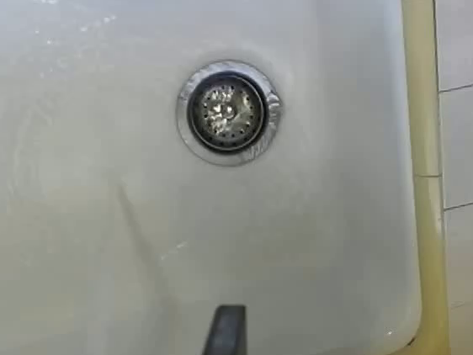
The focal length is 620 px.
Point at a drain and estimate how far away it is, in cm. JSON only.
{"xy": [227, 98], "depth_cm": 66.2}
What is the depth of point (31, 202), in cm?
65.5
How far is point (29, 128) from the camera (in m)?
0.624
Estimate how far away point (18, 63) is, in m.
0.597
